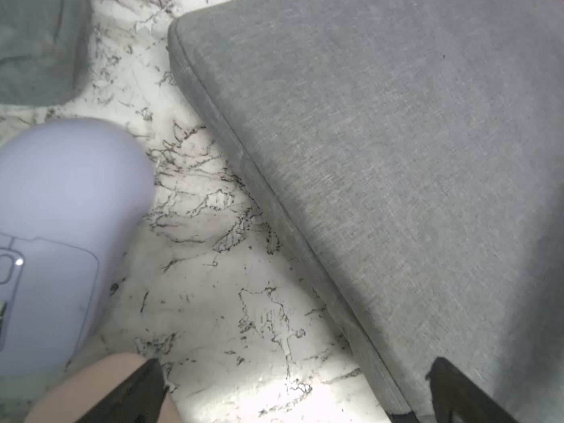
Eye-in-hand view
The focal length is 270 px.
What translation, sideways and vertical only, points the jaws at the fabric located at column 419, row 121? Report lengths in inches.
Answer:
Right 3.1in, up 2.5in.
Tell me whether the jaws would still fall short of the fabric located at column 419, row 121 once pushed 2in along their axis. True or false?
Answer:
True.
